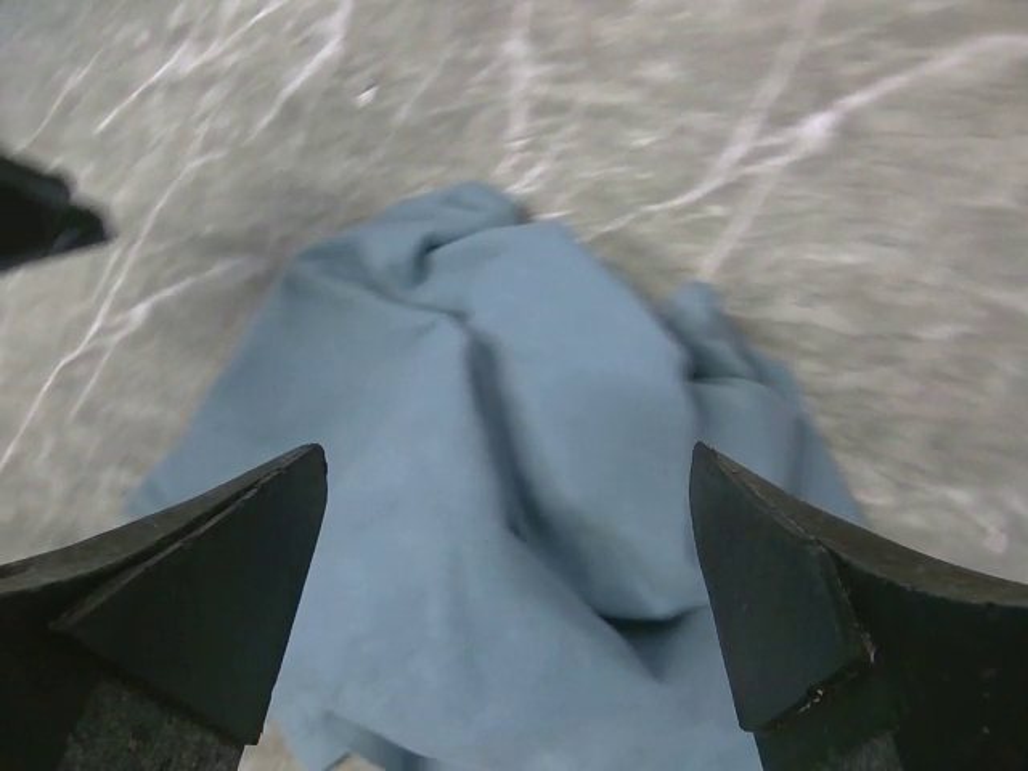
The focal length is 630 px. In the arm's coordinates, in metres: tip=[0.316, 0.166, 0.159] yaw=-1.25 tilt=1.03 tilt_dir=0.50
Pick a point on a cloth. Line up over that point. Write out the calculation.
Cloth: at (505, 614)
Going straight down, the gripper lands at: (579, 461)
Gap right in the image ≈ -0.018 m
Gap up in the image ≈ -0.048 m
Image right, in the arm's axes = (cos(yaw), sin(yaw)) = (cos(-1.25), sin(-1.25)) = (0.315, -0.949)
Image up, in the arm's axes = (-sin(yaw), cos(yaw)) = (0.949, 0.315)
Move = gap right × image right + gap up × image up = -0.018 × (0.315, -0.949) + (-0.048) × (0.949, 0.315) = (-0.051, 0.002) m
New position = tip + move = (0.316, 0.166) + (-0.051, 0.002) = (0.265, 0.168) m
Length of the move = √((-0.051)² + 0.002²) = 0.051 m
Lined up before the move (within 0.02 m)? 0.051 ≥ 0.02, so no
